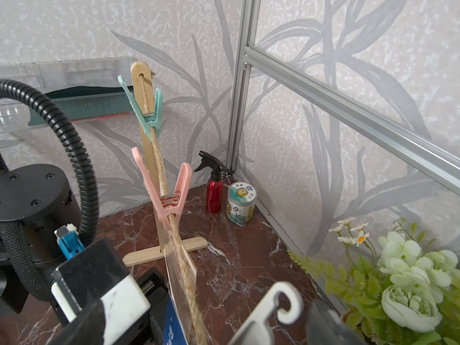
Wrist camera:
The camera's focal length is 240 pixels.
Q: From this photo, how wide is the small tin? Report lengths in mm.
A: About 75 mm.
